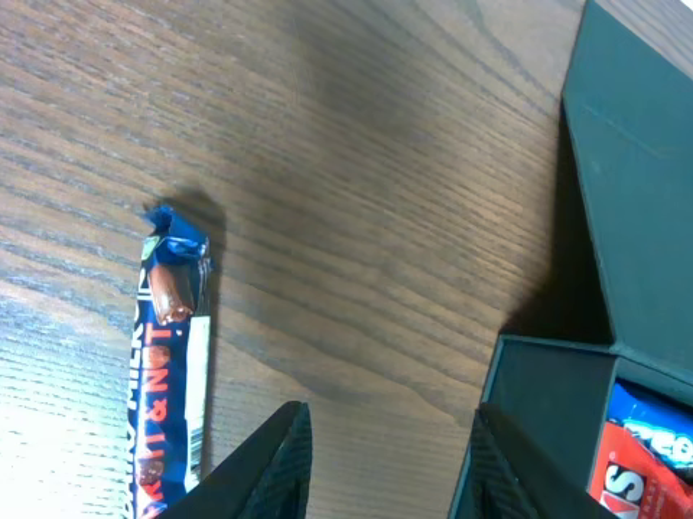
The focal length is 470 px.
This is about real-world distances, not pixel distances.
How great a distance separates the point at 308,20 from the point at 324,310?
0.488ft

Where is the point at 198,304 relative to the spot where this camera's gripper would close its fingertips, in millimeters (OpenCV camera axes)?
(-67, -15, 101)

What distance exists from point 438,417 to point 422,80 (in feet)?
0.621

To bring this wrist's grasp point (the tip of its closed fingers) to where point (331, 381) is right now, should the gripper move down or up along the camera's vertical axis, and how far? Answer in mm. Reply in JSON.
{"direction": "down", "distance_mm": 27}

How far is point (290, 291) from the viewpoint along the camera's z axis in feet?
0.760

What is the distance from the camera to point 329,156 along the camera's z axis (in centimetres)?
24.2

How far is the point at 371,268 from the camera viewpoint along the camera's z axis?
0.246m

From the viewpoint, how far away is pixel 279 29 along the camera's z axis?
237mm

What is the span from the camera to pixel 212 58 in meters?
0.226

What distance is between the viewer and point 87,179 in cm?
20.6

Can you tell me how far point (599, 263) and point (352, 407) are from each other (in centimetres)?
14.2

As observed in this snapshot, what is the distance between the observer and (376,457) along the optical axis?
242 mm

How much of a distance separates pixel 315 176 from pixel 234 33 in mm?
77

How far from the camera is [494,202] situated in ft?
0.902

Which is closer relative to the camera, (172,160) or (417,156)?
(172,160)

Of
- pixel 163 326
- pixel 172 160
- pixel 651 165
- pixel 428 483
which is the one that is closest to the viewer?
pixel 163 326

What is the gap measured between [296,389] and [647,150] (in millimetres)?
294

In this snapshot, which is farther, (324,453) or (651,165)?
(651,165)

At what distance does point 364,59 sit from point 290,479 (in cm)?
22.4

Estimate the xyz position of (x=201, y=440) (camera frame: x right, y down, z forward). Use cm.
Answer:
(-6.0, 7.6, 20.1)

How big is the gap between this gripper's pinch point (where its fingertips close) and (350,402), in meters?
0.149

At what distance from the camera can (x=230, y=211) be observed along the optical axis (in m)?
0.225

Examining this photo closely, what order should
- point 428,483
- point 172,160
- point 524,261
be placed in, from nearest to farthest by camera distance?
point 172,160, point 428,483, point 524,261

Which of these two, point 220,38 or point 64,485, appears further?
point 220,38

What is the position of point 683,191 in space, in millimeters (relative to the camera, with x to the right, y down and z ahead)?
(241, -49, 313)

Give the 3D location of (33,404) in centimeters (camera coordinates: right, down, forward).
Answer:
(-12.4, 5.8, 19.6)

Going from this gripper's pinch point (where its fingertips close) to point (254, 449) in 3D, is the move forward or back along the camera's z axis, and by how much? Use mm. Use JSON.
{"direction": "back", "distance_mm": 22}
